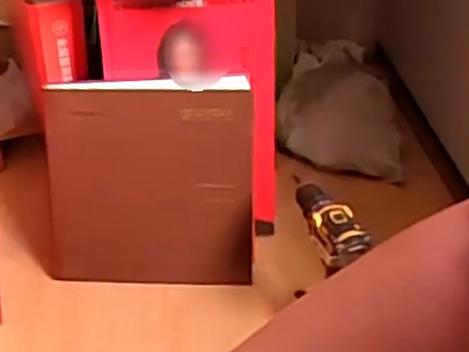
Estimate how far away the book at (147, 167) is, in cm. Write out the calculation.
Endpoints: (48, 179), (252, 179)
Physical size ≈ 33.6 cm
Apparent size = 252 - 48 = 204 px
Focal length ≈ 720 px
Depth = focal length · physical size / apparent size = 720 · 33.6 / 204 = 118.6 cm
